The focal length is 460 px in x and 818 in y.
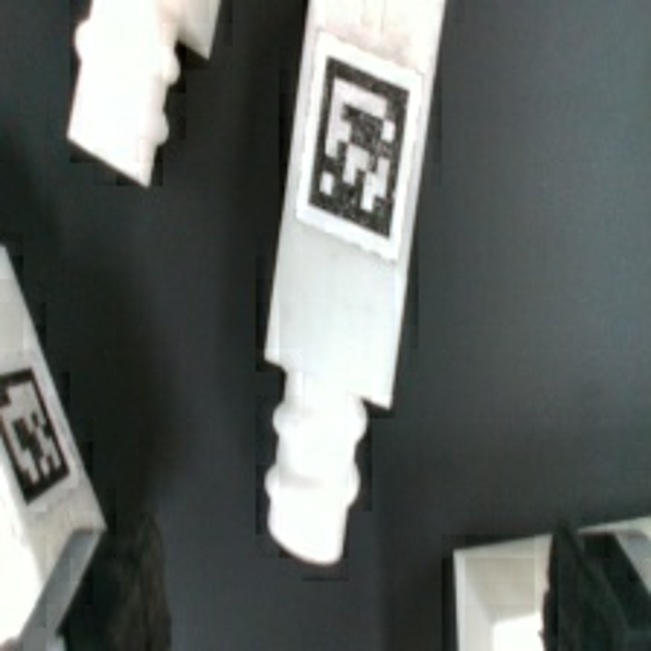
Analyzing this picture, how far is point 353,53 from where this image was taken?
0.110m

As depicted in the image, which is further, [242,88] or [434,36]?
[242,88]

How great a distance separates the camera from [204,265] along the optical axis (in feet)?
0.453

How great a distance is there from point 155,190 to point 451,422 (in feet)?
0.321

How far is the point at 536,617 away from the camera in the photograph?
108 mm

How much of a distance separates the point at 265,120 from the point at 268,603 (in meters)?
0.082

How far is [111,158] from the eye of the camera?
0.378 ft

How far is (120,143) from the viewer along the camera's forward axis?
11.5cm

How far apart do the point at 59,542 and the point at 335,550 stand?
2.76 inches

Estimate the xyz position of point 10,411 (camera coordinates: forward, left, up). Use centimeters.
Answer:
(11.6, 8.1, -1.3)

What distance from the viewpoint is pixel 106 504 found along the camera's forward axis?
0.453 feet

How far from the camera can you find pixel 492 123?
13.9cm

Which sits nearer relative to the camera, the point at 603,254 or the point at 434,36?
the point at 434,36

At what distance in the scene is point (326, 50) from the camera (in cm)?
10.9

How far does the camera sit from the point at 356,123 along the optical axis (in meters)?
0.110

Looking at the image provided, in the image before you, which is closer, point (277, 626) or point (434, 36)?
point (434, 36)

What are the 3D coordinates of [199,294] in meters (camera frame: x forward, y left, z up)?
(0.138, 0.039, 0.004)

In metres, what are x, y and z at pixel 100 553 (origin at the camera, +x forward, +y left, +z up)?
(0.075, 0.038, -0.022)

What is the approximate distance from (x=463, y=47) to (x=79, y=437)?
0.434ft

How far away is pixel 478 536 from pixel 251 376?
75 mm
